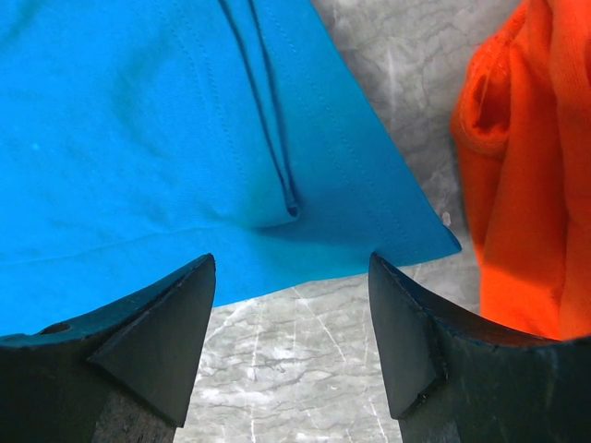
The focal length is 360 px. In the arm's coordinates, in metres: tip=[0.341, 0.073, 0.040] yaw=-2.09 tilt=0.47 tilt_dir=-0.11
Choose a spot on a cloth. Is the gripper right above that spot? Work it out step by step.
Cloth: at (522, 114)
Where the gripper would land: (301, 238)
Offset right in the image ≈ 0.074 m
Offset up in the image ≈ 0.062 m
Image right, in the arm's axes = (cos(yaw), sin(yaw)) = (cos(-2.09), sin(-2.09)) = (-0.496, -0.868)
Image up, in the arm's axes = (-sin(yaw), cos(yaw)) = (0.868, -0.496)
Move = offset right × image right + offset up × image up = 0.074 × (-0.496, -0.868) + 0.062 × (0.868, -0.496) = (0.017, -0.095) m
Goal = tip + move = (0.341, 0.073) + (0.017, -0.095) = (0.358, -0.022) m
Distance to move = √(0.017² + (-0.095)²) = 0.097 m
Lined up (within 0.02 m)? 0.097 ≥ 0.02, so no
